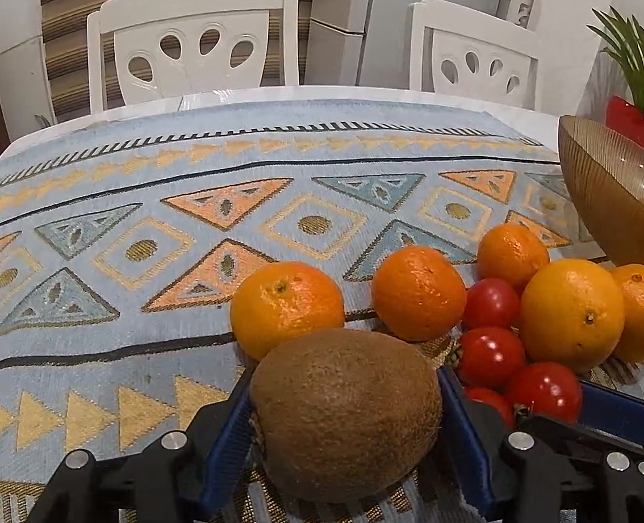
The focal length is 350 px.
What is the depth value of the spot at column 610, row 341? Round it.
~11cm
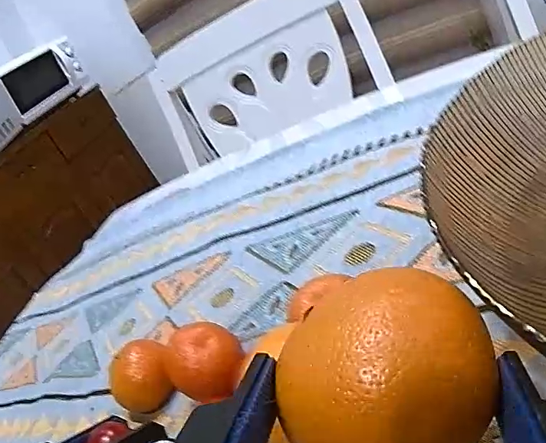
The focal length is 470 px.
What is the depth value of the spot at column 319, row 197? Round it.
~34cm
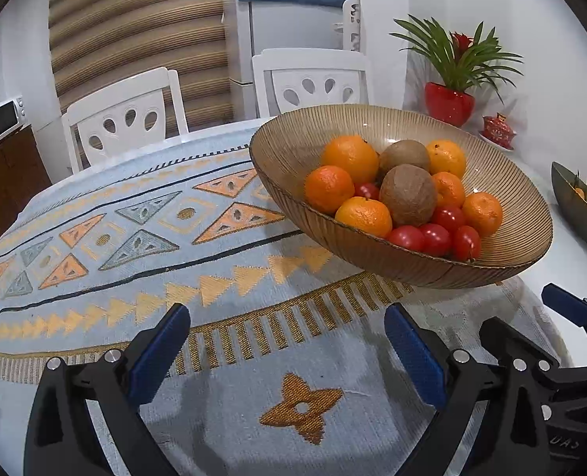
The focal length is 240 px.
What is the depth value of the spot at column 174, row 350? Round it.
~9cm
